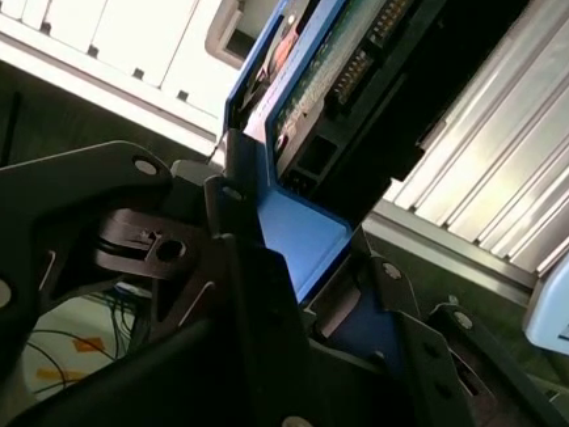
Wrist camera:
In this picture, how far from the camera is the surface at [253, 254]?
I'd estimate 94 millimeters.
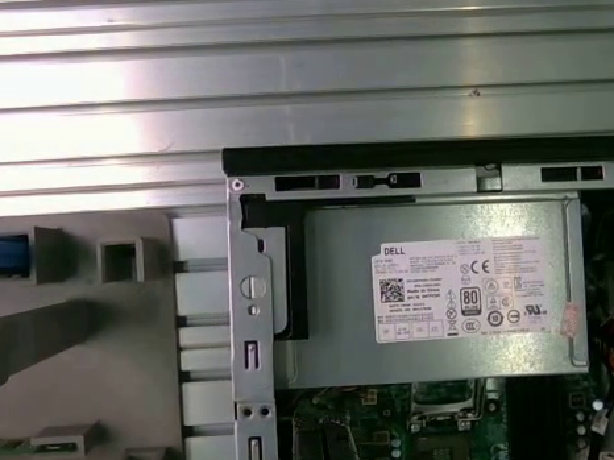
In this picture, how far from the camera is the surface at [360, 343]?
I'd estimate 223 millimeters.
